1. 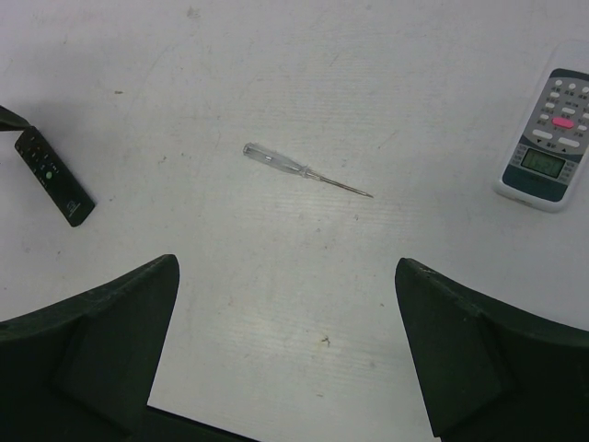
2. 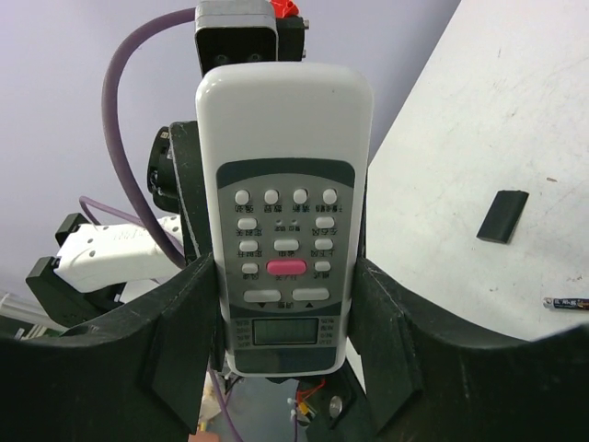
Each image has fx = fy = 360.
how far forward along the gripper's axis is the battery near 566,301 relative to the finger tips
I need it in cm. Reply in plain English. The approach-axis offset between the TCP and the battery near 566,301 is 6.4cm.
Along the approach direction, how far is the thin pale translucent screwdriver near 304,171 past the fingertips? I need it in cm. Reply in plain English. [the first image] Along the tool axis, the thin pale translucent screwdriver near 304,171 sits beyond the tool tip by 18.3cm.
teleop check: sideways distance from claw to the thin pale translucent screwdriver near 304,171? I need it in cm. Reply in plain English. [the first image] The lateral offset of the thin pale translucent screwdriver near 304,171 from the gripper fingertips is 1.4cm to the right.
